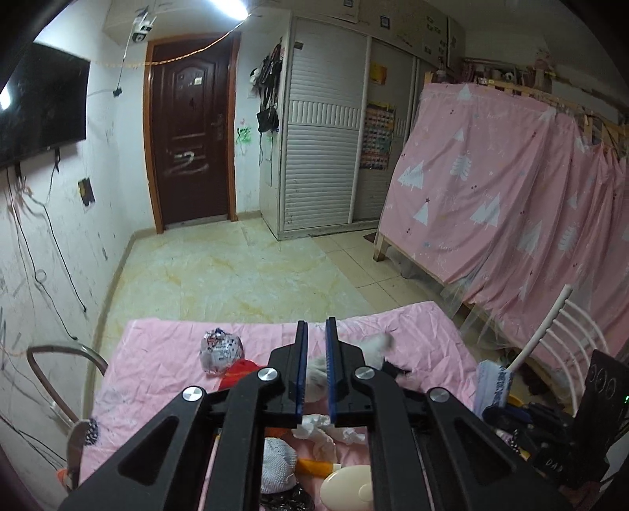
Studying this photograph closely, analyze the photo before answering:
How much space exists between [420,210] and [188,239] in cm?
204.2

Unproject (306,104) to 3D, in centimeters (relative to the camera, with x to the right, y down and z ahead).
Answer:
(-8.0, -129.6, 159.9)

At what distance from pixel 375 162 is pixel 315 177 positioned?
0.688 metres

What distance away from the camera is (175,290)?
1512 mm

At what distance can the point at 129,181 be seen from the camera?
174.2 centimetres

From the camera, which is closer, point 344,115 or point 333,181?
point 344,115

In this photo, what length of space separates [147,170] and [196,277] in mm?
1269

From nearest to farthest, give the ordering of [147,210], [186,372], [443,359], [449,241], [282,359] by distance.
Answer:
[282,359]
[186,372]
[443,359]
[449,241]
[147,210]

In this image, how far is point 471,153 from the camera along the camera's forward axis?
115.2 centimetres

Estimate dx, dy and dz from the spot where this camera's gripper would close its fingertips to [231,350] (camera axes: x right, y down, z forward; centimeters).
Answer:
(-11.4, 7.7, 17.1)

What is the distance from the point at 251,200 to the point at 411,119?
1.962 m

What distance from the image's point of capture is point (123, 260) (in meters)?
1.676

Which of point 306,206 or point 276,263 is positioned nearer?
point 276,263

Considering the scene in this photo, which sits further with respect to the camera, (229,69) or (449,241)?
(229,69)

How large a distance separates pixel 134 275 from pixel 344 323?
6.362ft

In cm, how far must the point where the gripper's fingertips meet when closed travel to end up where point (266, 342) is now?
24.1

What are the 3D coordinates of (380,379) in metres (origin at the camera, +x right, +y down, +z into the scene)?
(0.023, 0.039, 0.076)

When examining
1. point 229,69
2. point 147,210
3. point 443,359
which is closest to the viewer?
point 443,359

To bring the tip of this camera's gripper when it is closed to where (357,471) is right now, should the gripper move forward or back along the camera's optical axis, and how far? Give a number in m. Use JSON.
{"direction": "forward", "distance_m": 0.052}

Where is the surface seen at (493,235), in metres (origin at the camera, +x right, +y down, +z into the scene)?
(1.002, -0.185, 1.090)

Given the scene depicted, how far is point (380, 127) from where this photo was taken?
2.008 metres

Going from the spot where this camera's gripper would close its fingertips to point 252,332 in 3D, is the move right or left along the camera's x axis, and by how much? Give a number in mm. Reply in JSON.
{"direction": "left", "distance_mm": 98}

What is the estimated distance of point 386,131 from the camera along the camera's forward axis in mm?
2055

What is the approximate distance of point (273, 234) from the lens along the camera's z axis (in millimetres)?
2275

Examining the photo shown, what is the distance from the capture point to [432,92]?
1276 millimetres

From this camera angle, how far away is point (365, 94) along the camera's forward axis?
171.7 centimetres

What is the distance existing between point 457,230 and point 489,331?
65.0 centimetres
